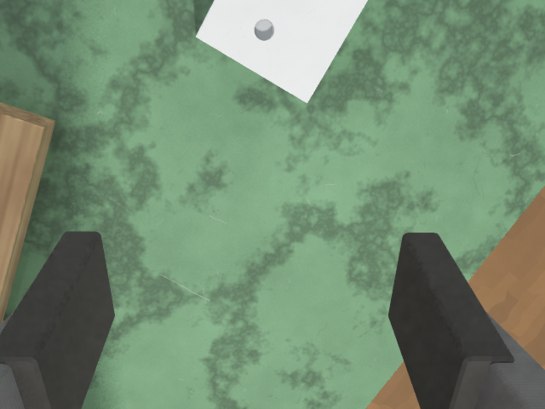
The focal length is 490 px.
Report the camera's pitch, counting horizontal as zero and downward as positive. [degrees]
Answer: 69
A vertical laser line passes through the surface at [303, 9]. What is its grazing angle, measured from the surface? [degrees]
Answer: 90
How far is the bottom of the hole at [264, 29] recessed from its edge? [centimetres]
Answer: 0.6
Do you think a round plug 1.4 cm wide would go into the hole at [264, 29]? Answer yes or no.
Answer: No.
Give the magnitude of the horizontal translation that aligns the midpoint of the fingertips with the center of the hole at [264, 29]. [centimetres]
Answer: 5.7
